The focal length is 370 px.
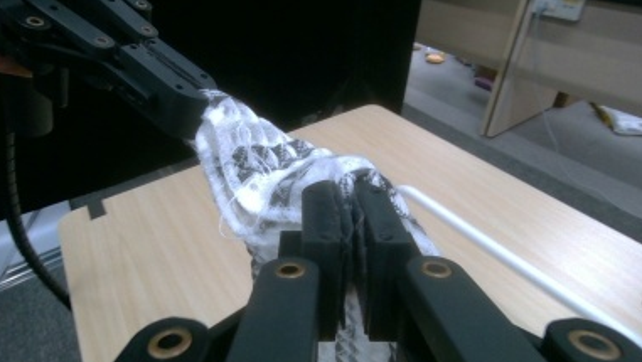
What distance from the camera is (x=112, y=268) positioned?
1.403 ft

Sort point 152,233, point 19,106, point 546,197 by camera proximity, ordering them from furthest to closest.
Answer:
point 546,197
point 152,233
point 19,106

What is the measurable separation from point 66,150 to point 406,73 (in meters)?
1.200

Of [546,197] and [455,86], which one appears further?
[455,86]

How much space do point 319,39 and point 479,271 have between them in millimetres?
1160

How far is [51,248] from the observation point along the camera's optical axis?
47.45 inches

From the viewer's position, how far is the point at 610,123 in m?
1.907

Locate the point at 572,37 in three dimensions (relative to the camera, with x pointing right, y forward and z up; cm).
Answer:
(94.0, 140.9, 53.7)

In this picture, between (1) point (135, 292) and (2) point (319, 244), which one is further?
(1) point (135, 292)

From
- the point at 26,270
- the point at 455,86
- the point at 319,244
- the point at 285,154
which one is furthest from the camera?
the point at 455,86

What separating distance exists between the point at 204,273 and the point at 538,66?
1.631 meters

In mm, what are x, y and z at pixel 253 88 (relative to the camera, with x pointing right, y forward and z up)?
(-239, 1287, 327)

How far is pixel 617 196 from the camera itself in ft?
4.922

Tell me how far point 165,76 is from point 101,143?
1028 mm

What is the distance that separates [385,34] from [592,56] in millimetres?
759

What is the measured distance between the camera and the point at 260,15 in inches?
46.01

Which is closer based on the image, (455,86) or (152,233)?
(152,233)

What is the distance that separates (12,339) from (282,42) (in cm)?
121.1

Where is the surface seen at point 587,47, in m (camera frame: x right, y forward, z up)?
(0.979, 1.386, 0.491)

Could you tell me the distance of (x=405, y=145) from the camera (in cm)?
63.7

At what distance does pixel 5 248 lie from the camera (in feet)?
3.745

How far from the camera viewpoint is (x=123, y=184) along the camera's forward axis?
1123mm

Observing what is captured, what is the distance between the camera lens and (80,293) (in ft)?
1.312
